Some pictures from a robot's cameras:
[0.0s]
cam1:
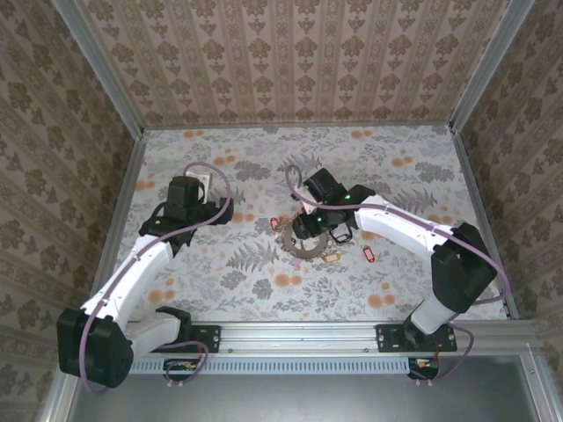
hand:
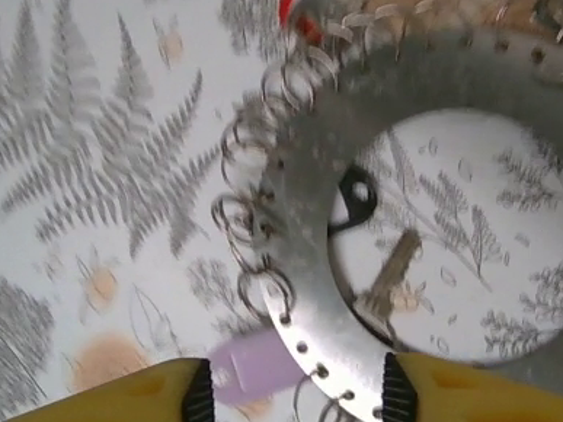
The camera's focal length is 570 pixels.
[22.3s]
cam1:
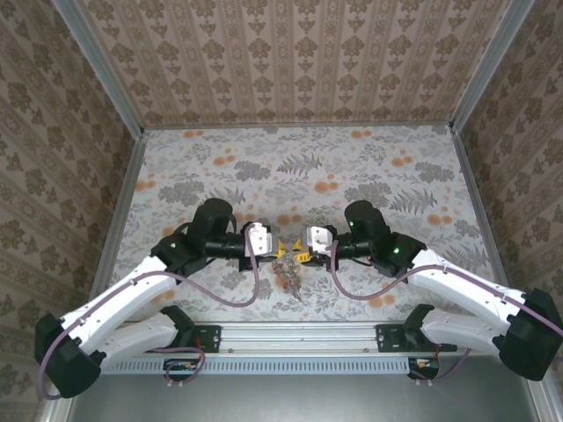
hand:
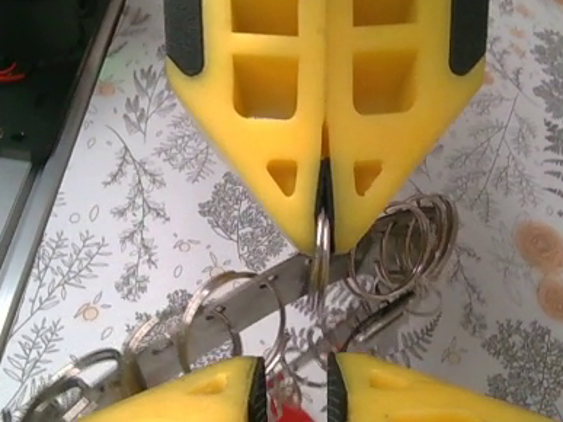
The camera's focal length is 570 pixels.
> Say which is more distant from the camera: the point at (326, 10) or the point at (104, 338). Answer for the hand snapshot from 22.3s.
point at (104, 338)
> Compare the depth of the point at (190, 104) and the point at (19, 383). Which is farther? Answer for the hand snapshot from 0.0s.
point at (19, 383)
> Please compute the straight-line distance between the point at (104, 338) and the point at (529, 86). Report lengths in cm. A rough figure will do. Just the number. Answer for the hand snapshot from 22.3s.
41
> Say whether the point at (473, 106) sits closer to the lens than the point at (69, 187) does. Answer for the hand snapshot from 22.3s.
no
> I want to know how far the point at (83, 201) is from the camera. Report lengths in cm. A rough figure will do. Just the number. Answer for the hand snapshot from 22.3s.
35
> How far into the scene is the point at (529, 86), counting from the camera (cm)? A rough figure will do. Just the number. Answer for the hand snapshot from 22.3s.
50
